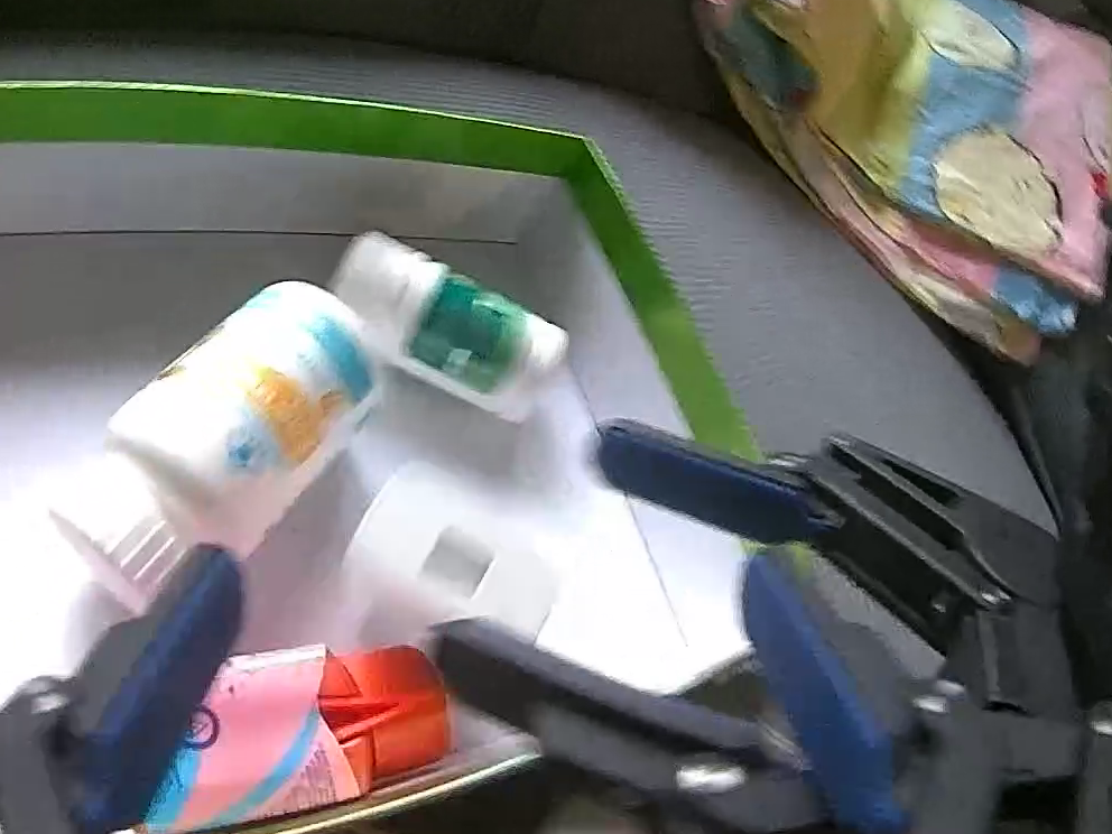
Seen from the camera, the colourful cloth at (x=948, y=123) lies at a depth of 23 inches.
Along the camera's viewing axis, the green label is 9 inches out.
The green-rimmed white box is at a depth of 8 inches.
